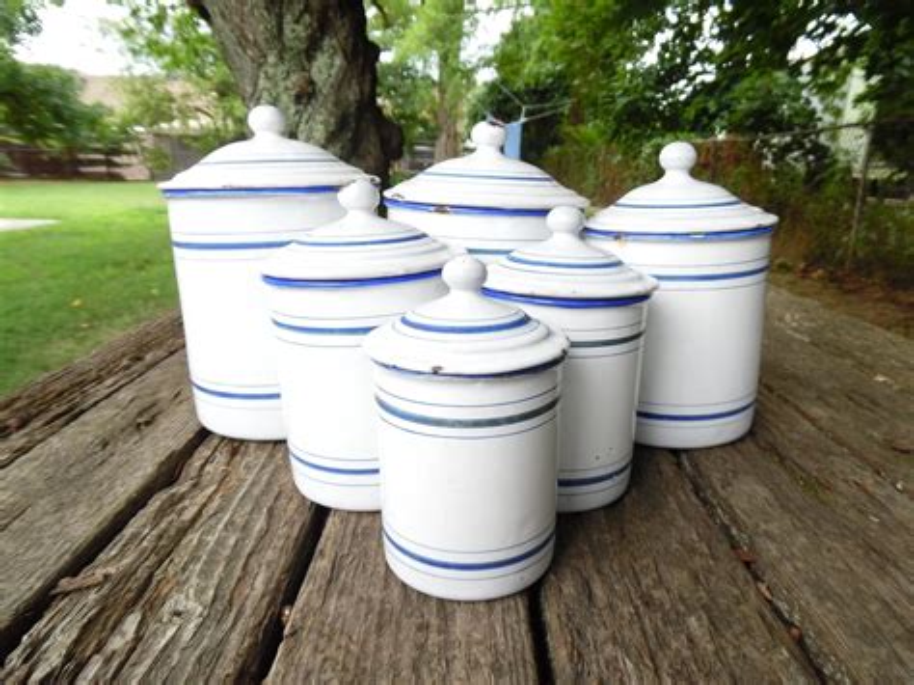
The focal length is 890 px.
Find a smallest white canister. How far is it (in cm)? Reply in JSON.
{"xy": [469, 440], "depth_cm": 38.6}
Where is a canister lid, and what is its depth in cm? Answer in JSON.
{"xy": [483, 180], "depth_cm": 54.5}
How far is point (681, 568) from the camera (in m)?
0.42
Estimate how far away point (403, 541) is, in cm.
40.6
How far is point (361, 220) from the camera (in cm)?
46.7
